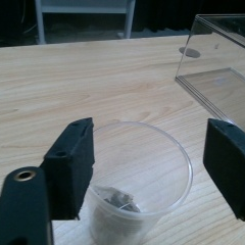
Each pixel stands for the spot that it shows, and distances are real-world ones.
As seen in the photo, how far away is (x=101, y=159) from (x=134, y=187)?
42 millimetres

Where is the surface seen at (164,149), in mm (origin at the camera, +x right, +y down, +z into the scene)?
(30, 19, 158)

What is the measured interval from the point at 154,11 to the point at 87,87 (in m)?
2.005

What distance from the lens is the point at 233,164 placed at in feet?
0.256

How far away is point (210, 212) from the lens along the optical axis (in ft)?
0.718

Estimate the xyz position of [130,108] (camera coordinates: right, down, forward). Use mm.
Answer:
(11, -20, 317)

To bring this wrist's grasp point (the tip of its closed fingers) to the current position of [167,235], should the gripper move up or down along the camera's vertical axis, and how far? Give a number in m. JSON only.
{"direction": "down", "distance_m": 0.095}

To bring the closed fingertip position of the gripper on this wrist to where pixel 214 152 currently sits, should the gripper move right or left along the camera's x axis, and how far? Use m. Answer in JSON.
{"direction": "right", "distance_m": 0.026}

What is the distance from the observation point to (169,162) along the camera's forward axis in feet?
0.509

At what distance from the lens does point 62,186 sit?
0.074m

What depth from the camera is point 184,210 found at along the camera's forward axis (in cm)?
21.6

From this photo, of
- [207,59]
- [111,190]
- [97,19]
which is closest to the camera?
[111,190]

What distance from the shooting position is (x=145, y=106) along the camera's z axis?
12.78 inches

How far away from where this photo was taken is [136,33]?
2069 mm

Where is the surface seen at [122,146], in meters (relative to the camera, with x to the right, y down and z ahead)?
(0.000, 0.018, 0.168)

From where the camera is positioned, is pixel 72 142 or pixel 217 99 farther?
pixel 217 99

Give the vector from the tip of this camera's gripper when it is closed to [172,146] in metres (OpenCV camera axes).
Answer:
(0.022, 0.010, 0.039)

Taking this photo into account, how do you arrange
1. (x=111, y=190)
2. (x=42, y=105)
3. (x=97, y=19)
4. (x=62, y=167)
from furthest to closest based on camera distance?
1. (x=97, y=19)
2. (x=42, y=105)
3. (x=111, y=190)
4. (x=62, y=167)

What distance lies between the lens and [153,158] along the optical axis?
0.169 meters

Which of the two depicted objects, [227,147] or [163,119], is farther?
[163,119]

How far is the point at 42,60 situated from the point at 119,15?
186.0cm

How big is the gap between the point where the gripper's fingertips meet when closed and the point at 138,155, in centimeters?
6.5

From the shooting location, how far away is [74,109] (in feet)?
0.972

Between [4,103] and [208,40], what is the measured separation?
0.289 metres

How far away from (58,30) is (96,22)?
0.366m

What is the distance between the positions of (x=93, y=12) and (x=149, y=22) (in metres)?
0.701

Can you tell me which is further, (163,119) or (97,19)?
(97,19)
